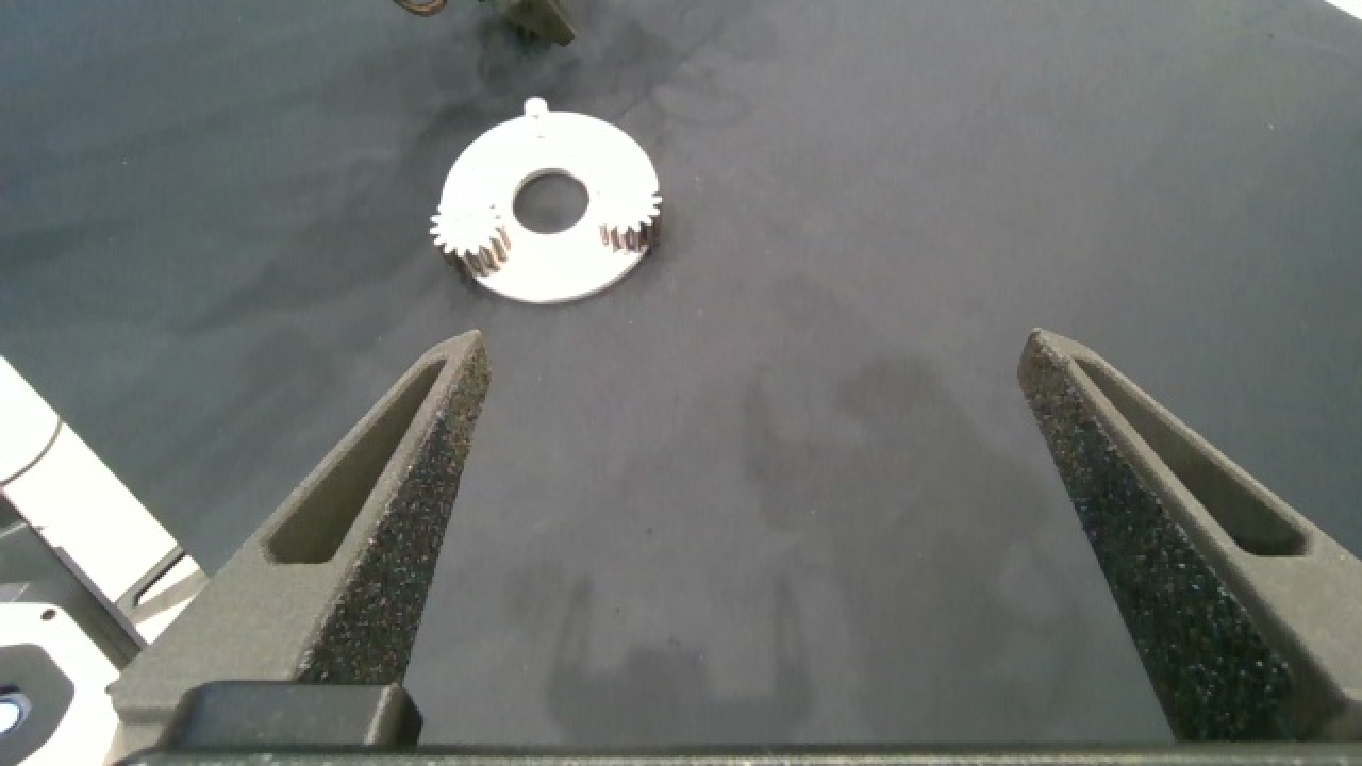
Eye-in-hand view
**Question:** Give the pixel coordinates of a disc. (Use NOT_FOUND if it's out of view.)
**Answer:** <550, 207>

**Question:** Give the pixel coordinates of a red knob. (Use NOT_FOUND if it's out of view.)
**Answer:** NOT_FOUND

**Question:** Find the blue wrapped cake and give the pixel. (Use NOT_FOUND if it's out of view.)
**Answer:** NOT_FOUND

